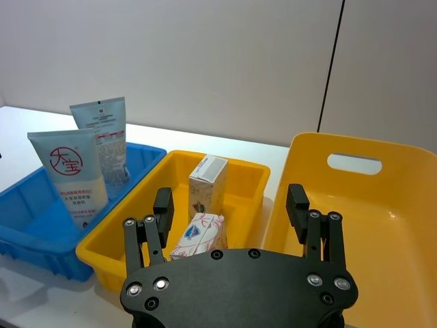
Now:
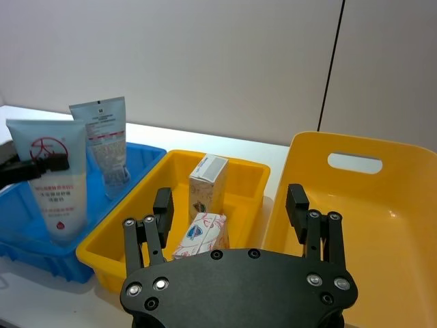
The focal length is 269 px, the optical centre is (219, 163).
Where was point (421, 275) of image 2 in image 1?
[420, 276]
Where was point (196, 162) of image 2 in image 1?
[197, 162]
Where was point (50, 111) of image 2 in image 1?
[51, 111]
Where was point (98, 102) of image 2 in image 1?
[98, 102]
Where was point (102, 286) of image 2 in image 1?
[101, 285]
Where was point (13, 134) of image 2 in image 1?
moved
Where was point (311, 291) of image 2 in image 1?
on the gripper
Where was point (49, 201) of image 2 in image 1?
moved
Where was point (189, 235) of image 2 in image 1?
[187, 235]
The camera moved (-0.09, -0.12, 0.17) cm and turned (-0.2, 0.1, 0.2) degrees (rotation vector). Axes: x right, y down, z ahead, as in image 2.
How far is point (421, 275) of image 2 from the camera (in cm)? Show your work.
Same point in image 1: (420, 276)
Lens distortion: small
Corrected for the turn = (420, 276) rotated by (0.2, -0.1, -0.2) degrees = (419, 274)
Shift in x = 419 - 421 = -2 px, too small to triangulate
Depth by eye: about 32.3 cm
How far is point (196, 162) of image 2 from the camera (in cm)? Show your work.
Same point in image 1: (197, 162)
Lens distortion: small
Corrected for the turn = (197, 162) rotated by (0.2, -0.1, -0.2) degrees = (197, 161)
Shift in x = 197 - 196 = 1 px, too small to triangulate
Depth by eye: about 45.6 cm
